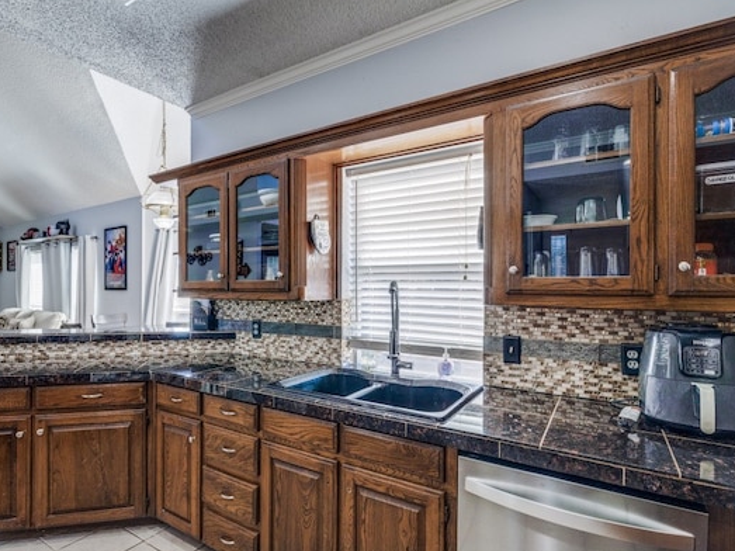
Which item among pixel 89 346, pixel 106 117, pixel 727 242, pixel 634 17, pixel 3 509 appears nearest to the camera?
pixel 727 242

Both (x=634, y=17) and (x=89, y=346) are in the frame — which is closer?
(x=634, y=17)

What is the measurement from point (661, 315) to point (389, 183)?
4.56 feet

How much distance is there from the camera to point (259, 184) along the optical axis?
2.33m

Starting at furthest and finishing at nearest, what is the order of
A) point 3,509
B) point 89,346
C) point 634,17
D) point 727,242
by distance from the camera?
point 89,346 > point 3,509 > point 634,17 > point 727,242

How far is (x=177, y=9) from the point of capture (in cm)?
204

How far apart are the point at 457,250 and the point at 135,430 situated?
1.95 meters

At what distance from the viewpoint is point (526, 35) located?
1928mm

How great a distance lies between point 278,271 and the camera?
2226 mm

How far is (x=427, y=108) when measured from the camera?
1816mm

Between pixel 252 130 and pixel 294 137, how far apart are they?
31.1 inches

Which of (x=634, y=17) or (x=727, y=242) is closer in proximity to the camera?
(x=727, y=242)

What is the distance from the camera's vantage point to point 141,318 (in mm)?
5216

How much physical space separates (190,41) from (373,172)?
4.06 ft

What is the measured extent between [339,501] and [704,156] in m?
1.69

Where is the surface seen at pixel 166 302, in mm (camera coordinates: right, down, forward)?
(-2449, 332, 5067)

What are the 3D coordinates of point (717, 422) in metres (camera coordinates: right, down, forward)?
(1.02, 0.43, 1.33)

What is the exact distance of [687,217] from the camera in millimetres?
1383

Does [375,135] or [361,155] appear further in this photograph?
[361,155]

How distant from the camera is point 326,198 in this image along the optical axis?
2399mm

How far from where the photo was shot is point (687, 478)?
43.5 inches

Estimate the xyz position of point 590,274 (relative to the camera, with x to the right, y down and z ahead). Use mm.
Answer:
(771, -3, 1548)

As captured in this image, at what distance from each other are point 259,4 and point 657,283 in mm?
2045
